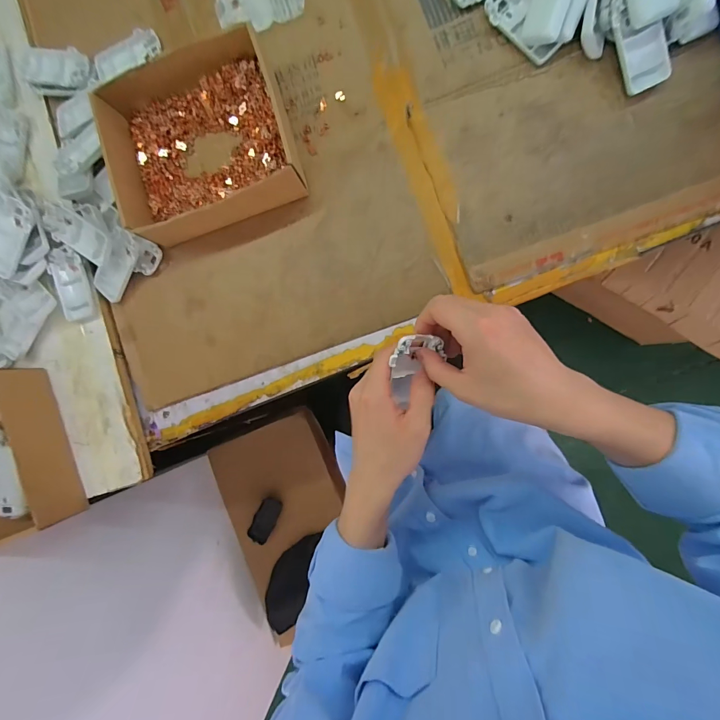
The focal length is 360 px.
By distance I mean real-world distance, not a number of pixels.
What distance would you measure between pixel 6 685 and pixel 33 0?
3.020 ft

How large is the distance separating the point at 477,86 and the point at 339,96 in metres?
0.162

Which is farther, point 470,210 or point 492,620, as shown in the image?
point 470,210

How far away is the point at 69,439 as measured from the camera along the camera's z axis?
0.481 metres

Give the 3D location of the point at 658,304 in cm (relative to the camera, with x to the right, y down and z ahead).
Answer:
(64.6, -12.1, 78.6)

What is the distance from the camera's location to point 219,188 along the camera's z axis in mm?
448

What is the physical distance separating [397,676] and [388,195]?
472 mm

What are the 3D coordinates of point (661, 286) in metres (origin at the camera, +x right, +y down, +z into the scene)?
(0.649, -0.159, 0.782)

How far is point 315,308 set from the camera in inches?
17.76

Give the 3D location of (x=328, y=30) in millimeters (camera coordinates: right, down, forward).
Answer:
(-38, -405, 445)

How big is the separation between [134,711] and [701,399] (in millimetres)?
1485

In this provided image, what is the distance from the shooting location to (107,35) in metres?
0.497

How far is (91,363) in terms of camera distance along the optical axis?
48.1cm

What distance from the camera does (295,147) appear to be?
1.479 ft

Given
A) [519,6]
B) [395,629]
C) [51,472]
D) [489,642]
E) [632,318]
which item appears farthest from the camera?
[632,318]

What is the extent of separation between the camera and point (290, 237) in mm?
460

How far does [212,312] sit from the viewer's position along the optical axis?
47.1 cm

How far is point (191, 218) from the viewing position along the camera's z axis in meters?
0.409

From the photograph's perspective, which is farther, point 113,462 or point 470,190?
point 113,462

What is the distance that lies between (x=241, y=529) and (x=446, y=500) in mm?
606

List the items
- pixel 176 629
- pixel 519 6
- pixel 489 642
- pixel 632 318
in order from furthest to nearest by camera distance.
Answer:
pixel 632 318
pixel 176 629
pixel 519 6
pixel 489 642

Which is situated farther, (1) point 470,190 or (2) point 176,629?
(2) point 176,629

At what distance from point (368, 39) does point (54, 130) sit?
1.453 ft
